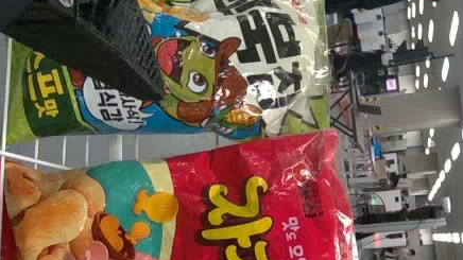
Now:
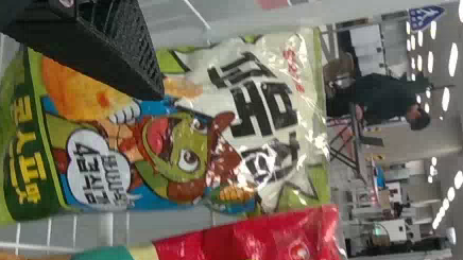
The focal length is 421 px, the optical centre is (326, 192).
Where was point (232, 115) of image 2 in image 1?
[238, 41]
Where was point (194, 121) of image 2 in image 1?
[203, 44]
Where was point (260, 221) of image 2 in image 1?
[265, 142]
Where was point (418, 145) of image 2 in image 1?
[417, 116]
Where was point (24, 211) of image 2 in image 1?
[43, 126]
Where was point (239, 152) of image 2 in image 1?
[245, 77]
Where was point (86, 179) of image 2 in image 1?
[101, 96]
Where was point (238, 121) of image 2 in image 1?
[244, 47]
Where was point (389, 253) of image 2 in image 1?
[384, 220]
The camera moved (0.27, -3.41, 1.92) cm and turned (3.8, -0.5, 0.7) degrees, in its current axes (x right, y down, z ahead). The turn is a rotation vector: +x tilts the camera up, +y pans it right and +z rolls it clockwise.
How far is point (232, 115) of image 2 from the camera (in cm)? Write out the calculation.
Same point in image 1: (238, 41)
Lens distortion: small
Corrected for the turn = (238, 41) rotated by (-3.8, 0.5, -0.7) degrees = (242, 73)
Shift in y = 73 - 115 = -42 px
Pixels from centre = 73 - 192 = -119 px
Depth = (focal length * move down - pixels from centre * move ahead) / shift = (421 * (-3.41) - (-119) * 1.92) / (-42) = (-1435.61 - (-228.48)) / (-42) = -1207.13 / (-42) = 28.7 cm
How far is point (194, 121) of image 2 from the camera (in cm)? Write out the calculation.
Same point in image 1: (203, 44)
Lens distortion: small
Corrected for the turn = (203, 44) rotated by (-3.8, 0.5, -0.7) degrees = (208, 76)
Shift in y = 76 - 121 = -45 px
Pixels from centre = 76 - 192 = -116 px
Depth = (focal length * move down - pixels from centre * move ahead) / shift = (421 * (-3.41) - (-116) * 1.92) / (-45) = (-1435.61 - (-222.72)) / (-45) = -1212.89 / (-45) = 27.0 cm
